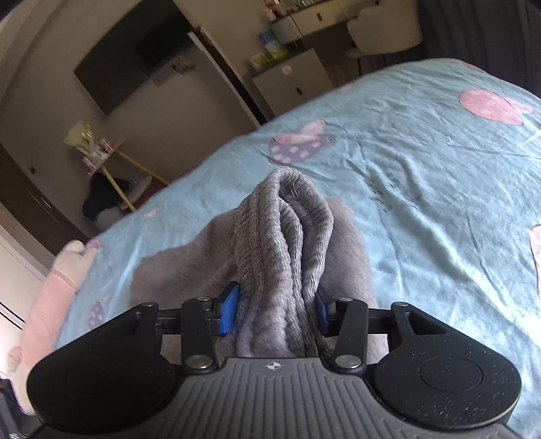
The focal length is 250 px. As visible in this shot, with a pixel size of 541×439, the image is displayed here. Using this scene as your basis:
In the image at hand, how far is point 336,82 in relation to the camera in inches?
53.33

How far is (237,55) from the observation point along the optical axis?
1.386m

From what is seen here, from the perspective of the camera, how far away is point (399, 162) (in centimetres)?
29.7

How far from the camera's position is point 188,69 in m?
1.483

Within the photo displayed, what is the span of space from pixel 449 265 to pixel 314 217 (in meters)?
0.150

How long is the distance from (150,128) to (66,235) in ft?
5.804

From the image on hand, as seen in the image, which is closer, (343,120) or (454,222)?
(454,222)

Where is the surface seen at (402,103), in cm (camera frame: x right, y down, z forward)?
(22.9, -22.4, 37.0)

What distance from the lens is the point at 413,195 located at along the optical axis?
260 mm

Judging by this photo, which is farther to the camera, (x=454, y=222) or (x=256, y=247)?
(x=454, y=222)

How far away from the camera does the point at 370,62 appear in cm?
119.5

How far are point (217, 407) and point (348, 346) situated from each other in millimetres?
39

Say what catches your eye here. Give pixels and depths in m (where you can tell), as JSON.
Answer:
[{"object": "dark wall-mounted television", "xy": [132, 57], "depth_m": 1.270}, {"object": "pink plush toy", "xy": [57, 287]}, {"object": "ribbed elastic waistband", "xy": [287, 243]}, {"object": "white cabinet", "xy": [290, 80], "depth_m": 1.243}]

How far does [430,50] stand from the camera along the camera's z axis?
0.997 m

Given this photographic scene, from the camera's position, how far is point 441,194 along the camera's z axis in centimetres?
23.5

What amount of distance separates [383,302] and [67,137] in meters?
2.230

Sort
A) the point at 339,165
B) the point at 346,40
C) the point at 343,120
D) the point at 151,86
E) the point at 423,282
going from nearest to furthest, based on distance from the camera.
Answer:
1. the point at 423,282
2. the point at 339,165
3. the point at 343,120
4. the point at 346,40
5. the point at 151,86

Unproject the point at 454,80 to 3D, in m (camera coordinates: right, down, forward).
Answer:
(0.351, -0.288, 0.333)
